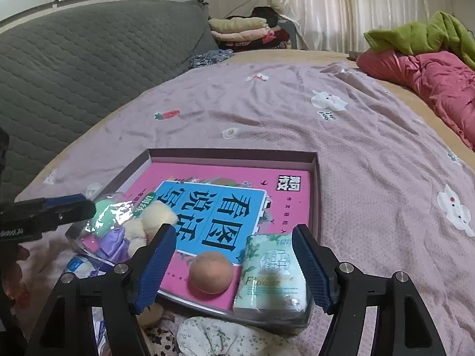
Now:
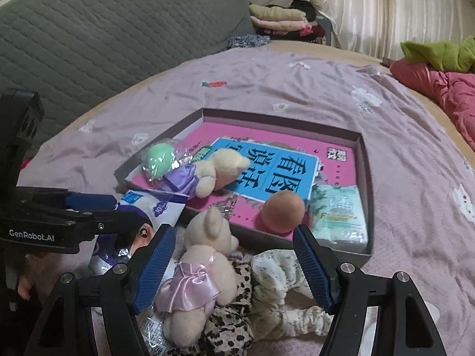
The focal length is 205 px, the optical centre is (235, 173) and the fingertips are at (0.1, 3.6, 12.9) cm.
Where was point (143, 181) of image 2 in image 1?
[87, 243]
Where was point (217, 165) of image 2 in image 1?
[144, 226]
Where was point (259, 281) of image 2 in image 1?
[181, 349]
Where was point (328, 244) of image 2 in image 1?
[252, 317]
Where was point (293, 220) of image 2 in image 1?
[216, 288]
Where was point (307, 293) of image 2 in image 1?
out of view
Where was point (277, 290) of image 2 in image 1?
out of view
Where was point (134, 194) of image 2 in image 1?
[76, 260]
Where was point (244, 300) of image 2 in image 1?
out of view
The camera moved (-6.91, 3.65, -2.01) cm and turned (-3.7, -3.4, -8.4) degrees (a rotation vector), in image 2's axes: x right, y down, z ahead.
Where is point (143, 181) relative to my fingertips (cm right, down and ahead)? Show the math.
Match in image 1: (87, 243)
Lens distortion: too large to triangulate
Depth ~ 26.1 cm
Right of the camera ~ -12.8 cm
Down from the camera ~ 1.1 cm
From the fingertips = (right, down, depth) - fingertips = (-12.8, 1.1, 26.1) - (0.1, 3.6, 12.9) = (-12.9, -2.5, 13.2) cm
Would closing now pinch that exact spot? no
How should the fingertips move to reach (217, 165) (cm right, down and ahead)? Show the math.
Match in image 1: (144, 226)
Lens distortion: too large to triangulate
Depth ~ 22.2 cm
Right of the camera = (x - centre x) * depth / focal length = (217 - 235) * 22.2 / 205 = -1.9 cm
Down from the camera = (y - centre y) * depth / focal length = (165 - 173) * 22.2 / 205 = -0.9 cm
From the fingertips = (right, down, depth) - fingertips = (-1.9, -0.9, 22.2) - (0.1, 3.6, 12.9) = (-2.0, -4.5, 9.3) cm
Would closing now pinch that exact spot? no
